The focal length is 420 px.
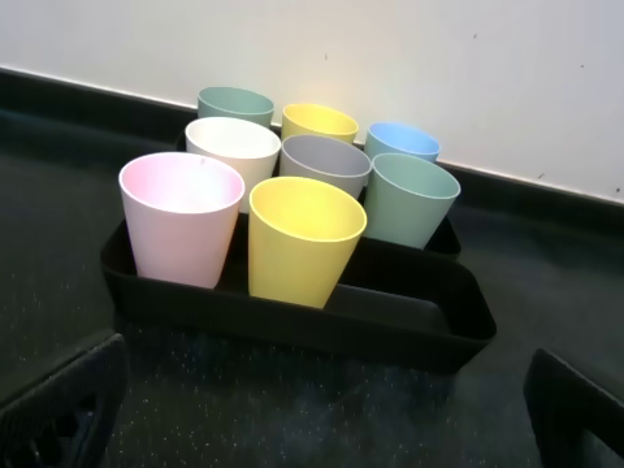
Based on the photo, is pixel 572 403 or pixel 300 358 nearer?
pixel 572 403

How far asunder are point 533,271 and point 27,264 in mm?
463

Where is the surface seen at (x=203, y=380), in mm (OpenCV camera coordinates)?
(-65, 87, 249)

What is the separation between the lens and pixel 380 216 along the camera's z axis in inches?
13.91

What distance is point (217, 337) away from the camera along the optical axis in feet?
0.917

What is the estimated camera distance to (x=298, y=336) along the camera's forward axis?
0.891ft

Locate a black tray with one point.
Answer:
[419,324]

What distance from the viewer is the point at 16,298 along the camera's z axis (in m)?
0.270

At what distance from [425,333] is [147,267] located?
181 mm

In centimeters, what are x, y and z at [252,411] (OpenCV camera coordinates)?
(-3.4, 10.2, 24.0)

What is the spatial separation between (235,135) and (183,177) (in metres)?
0.083

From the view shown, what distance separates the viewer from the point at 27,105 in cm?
46.1

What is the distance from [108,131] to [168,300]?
0.305m

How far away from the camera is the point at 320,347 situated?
279 millimetres

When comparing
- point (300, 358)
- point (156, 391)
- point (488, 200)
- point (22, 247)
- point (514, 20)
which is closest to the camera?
point (156, 391)

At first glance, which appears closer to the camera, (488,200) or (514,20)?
(514,20)

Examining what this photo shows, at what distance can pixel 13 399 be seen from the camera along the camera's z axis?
6.6 centimetres

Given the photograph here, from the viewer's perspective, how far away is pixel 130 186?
26.2cm
